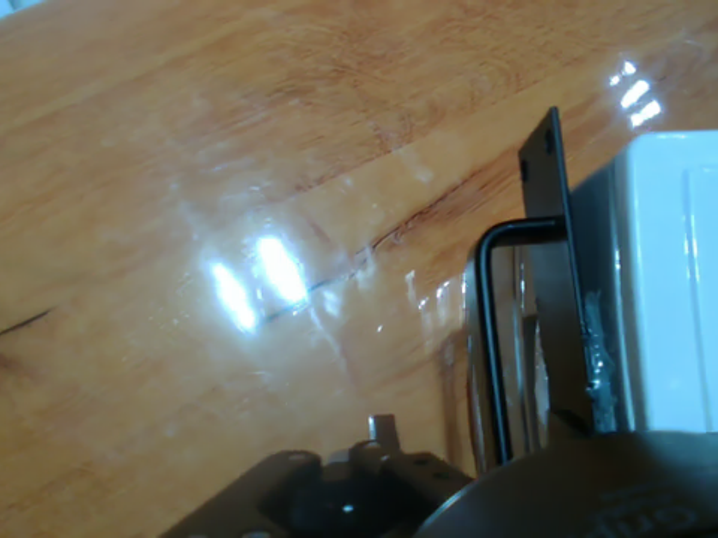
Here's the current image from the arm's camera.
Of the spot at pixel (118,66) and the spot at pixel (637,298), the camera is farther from the spot at pixel (118,66).
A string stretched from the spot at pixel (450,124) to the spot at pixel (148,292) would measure 19.7 cm.
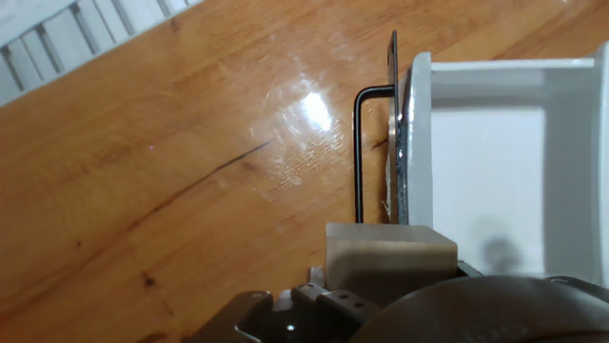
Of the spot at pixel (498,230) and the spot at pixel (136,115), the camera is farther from the spot at pixel (136,115).
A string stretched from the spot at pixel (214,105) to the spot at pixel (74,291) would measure 24.6 cm.
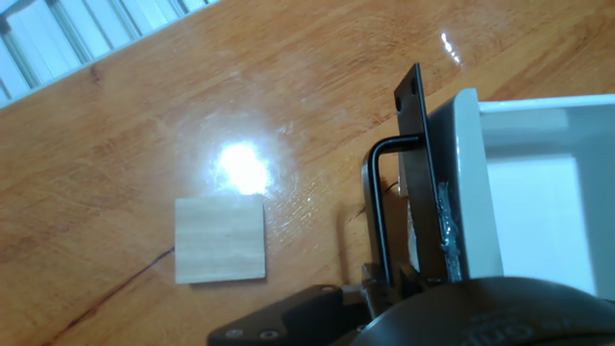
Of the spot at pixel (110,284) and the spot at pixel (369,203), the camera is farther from the spot at pixel (110,284).
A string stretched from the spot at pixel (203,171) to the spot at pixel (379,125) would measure 15.9 cm.
